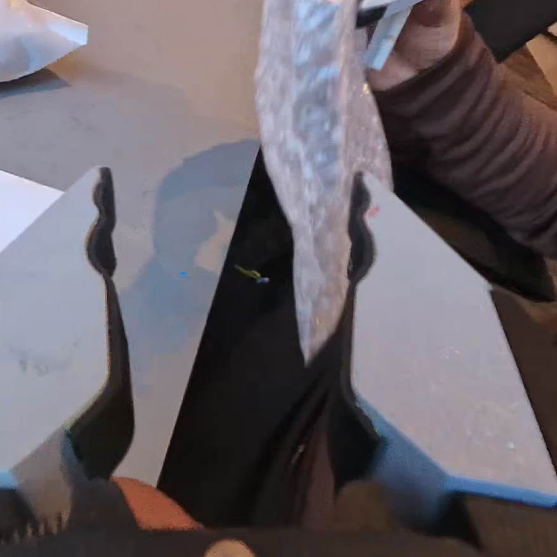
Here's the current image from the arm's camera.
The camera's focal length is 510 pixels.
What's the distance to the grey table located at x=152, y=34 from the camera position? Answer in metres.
0.403
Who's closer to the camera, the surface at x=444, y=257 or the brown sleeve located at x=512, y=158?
surface at x=444, y=257
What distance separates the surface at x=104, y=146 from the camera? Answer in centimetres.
29.9
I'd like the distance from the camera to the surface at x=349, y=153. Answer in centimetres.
13.4
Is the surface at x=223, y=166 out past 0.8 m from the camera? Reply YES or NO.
NO
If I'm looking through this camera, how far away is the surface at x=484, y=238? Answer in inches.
18.2
